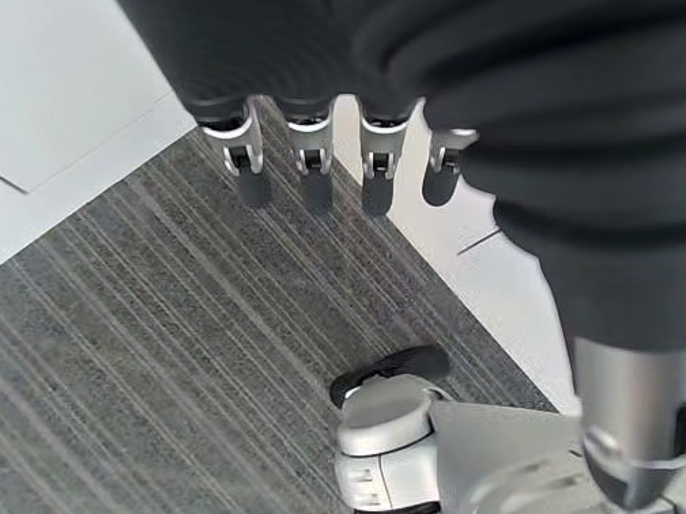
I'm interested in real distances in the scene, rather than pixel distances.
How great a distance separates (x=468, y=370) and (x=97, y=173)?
63.6 centimetres

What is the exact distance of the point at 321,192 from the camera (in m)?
0.191

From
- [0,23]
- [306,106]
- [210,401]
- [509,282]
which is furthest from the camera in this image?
[210,401]

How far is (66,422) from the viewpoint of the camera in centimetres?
61.2

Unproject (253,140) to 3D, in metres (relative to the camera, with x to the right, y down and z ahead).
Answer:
(-0.029, -0.039, 0.150)

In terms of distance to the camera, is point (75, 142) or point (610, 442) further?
point (75, 142)

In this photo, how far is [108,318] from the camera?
0.638 meters

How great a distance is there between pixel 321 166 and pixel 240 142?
0.038m

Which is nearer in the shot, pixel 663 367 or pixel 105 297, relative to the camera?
pixel 663 367

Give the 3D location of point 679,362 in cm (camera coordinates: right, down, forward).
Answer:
(5.2, 1.6, 6.0)

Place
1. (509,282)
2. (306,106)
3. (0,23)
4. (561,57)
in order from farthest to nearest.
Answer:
1. (509,282)
2. (0,23)
3. (306,106)
4. (561,57)

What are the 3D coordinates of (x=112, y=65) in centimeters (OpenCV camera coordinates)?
(-26.1, -21.7, 53.5)

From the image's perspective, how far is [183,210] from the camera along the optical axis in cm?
67.8

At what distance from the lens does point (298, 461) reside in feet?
2.037

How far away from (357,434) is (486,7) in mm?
267

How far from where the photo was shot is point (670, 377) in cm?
6.2

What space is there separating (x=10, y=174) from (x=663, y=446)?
69.3cm

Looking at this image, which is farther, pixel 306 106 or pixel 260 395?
pixel 260 395

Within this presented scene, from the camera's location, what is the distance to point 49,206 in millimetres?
654

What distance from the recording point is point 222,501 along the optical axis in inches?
23.81

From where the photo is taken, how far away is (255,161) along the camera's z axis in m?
0.161

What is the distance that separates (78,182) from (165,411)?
13.78 inches

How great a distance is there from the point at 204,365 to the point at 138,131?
345mm
